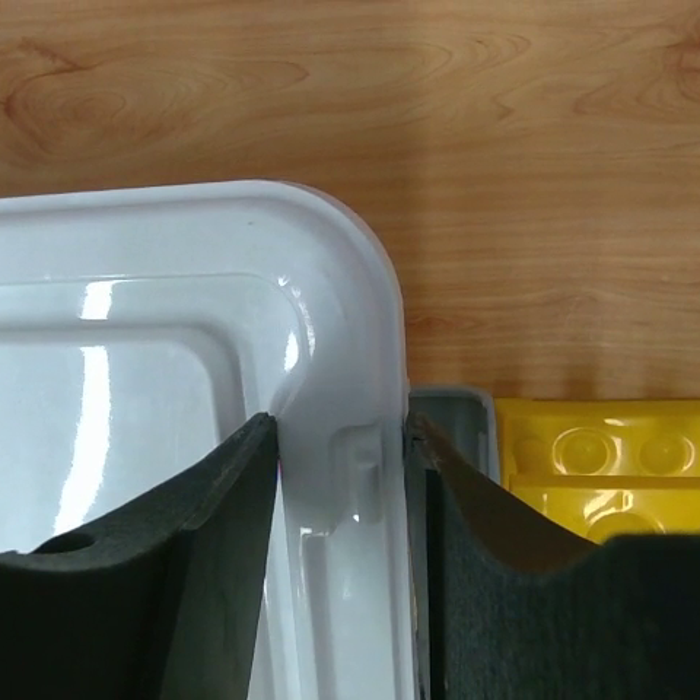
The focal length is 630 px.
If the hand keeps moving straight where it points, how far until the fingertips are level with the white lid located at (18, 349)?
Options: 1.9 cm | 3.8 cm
1.9 cm
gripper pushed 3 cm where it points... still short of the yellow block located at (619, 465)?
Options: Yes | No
Yes
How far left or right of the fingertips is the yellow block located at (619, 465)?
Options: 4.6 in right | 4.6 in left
4.6 in right
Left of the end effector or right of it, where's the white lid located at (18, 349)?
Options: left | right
left
